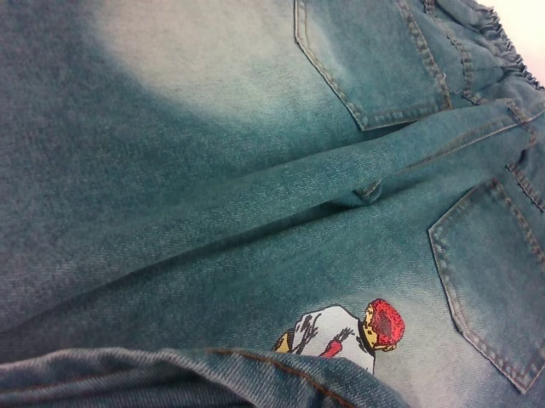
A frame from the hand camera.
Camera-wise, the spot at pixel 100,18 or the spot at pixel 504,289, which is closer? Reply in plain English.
The nearer one is the spot at pixel 100,18.
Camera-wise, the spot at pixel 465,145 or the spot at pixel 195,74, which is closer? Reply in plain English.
The nearer one is the spot at pixel 195,74.
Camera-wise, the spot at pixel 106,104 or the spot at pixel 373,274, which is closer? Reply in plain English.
The nearer one is the spot at pixel 106,104.
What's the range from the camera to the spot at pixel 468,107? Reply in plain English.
35.8 centimeters, roughly.
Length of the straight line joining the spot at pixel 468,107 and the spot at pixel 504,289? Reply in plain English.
Just about 12.5 centimeters.
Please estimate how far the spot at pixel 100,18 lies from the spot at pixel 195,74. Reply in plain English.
They're about 5.2 centimeters apart.
